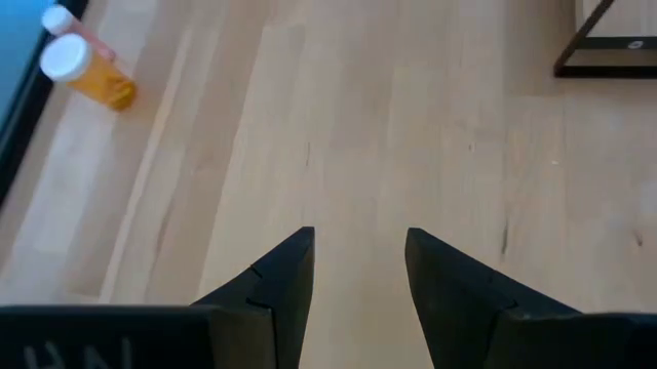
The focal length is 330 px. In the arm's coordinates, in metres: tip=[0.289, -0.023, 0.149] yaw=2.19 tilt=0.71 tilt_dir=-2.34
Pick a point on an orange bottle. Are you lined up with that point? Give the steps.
Orange bottle: at (87, 74)
Where the gripper would land, going straight down: (378, 282)
Error right in the image ≈ -0.251 m
Error up in the image ≈ 0.180 m
Image right, in the arm's axes = (cos(yaw), sin(yaw)) = (cos(2.19), sin(2.19)) = (-0.580, 0.814)
Image up, in the arm's axes = (-sin(yaw), cos(yaw)) = (-0.814, -0.580)
Move = error right × image right + error up × image up = -0.251 × (-0.580, 0.814) + 0.180 × (-0.814, -0.580) = (-0.001, -0.309) m
Target = tip + move = (0.289, -0.023) + (-0.001, -0.309) = (0.288, -0.332) m
Distance to move = √((-0.001)² + (-0.309)²) = 0.309 m
Lined up (within 0.02 m)? 0.309 ≥ 0.02, so no
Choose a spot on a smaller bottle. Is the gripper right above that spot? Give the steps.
Smaller bottle: at (61, 17)
Where the gripper would land, going straight down: (378, 282)
Error right in the image ≈ -0.287 m
Error up in the image ≈ 0.242 m
Image right, in the arm's axes = (cos(yaw), sin(yaw)) = (cos(2.19), sin(2.19)) = (-0.580, 0.814)
Image up, in the arm's axes = (-sin(yaw), cos(yaw)) = (-0.814, -0.580)
Move = error right × image right + error up × image up = -0.287 × (-0.580, 0.814) + 0.242 × (-0.814, -0.580) = (-0.031, -0.374) m
Target = tip + move = (0.289, -0.023) + (-0.031, -0.374) = (0.258, -0.397) m
Distance to move = √((-0.031)² + (-0.374)²) = 0.375 m
Lined up (within 0.02 m)? 0.375 ≥ 0.02, so no
